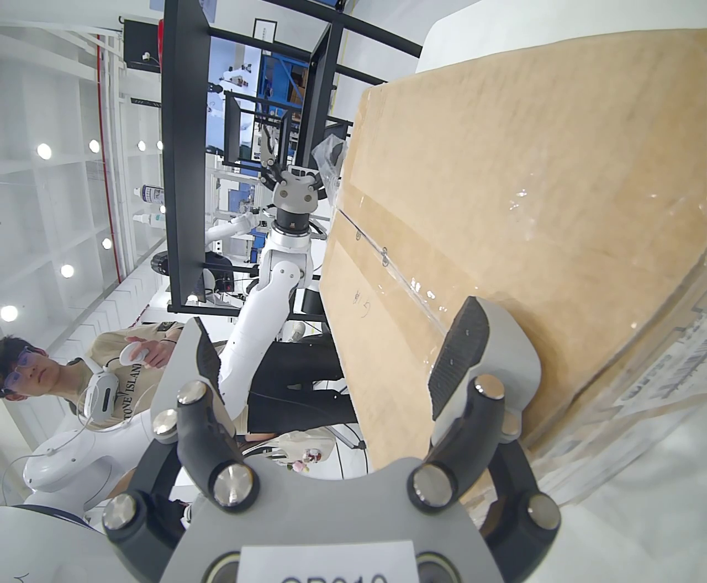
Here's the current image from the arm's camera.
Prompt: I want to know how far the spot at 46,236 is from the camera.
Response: 317.4 cm

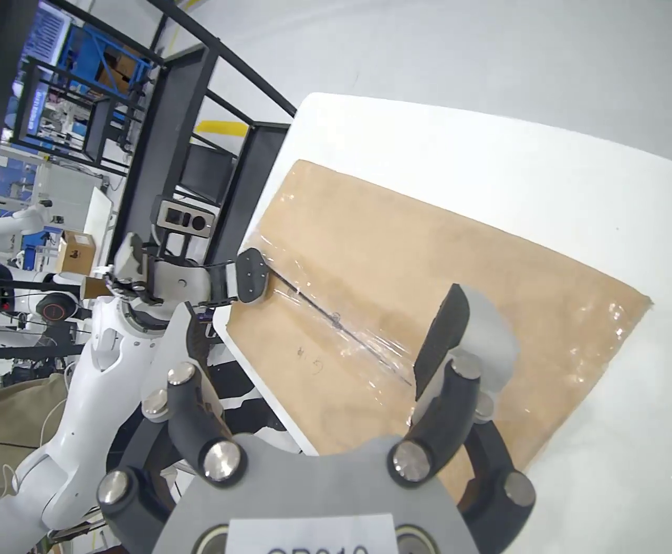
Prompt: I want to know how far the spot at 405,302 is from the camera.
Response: 19.4 cm

